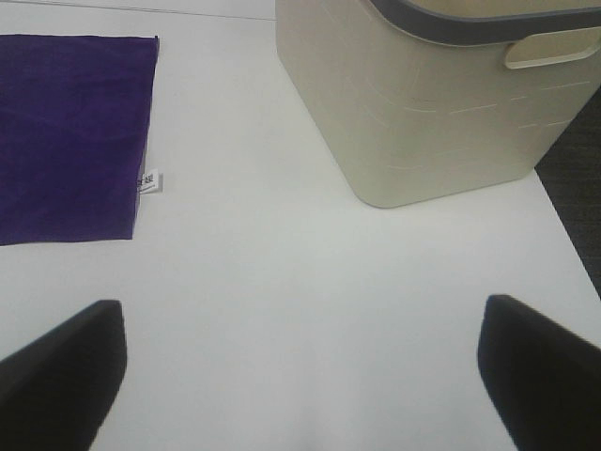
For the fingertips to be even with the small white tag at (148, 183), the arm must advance 337 mm.
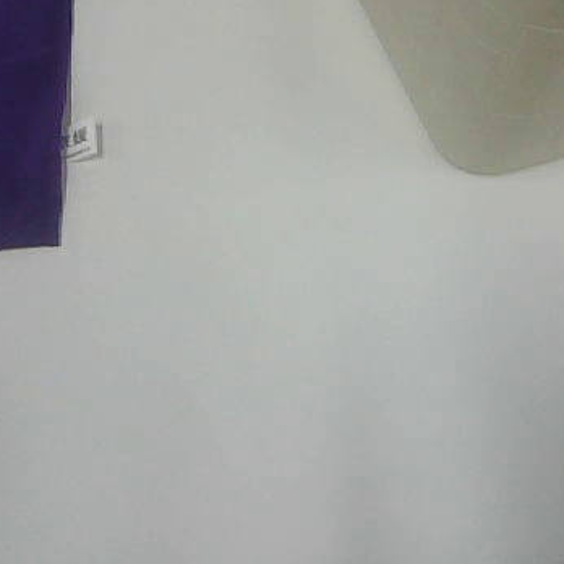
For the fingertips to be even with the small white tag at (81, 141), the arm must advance 342 mm.
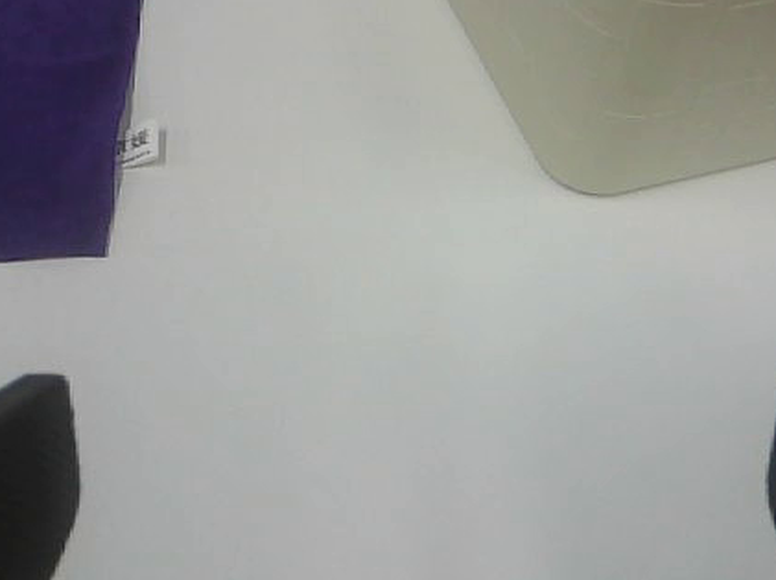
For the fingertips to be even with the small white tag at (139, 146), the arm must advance 340 mm.
